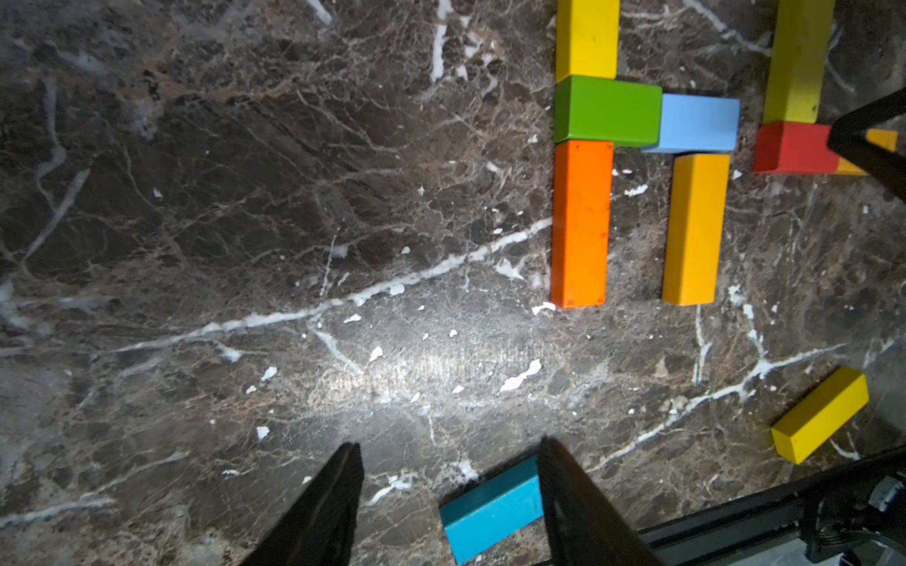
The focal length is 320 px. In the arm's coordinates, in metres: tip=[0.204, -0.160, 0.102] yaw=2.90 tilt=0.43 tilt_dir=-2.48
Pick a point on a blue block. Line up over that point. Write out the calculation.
Blue block: pixel (489, 511)
Where the gripper would land: (402, 349)
Gap right in the image ≈ 0.049 m
Gap up in the image ≈ -0.098 m
Image right, in the arm's axes = (cos(yaw), sin(yaw)) = (cos(2.90), sin(2.90)) = (-0.971, 0.239)
Image up, in the arm's axes = (-sin(yaw), cos(yaw)) = (-0.239, -0.971)
Move = gap right × image right + gap up × image up = 0.049 × (-0.971, 0.239) + (-0.098) × (-0.239, -0.971) = (-0.024, 0.107) m
Goal = tip + move = (0.204, -0.160) + (-0.024, 0.107) = (0.180, -0.053) m
Length of the move = √((-0.024)² + 0.107²) = 0.110 m
Lined up before moving (within 0.02 m)? 0.110 ≥ 0.02, so no
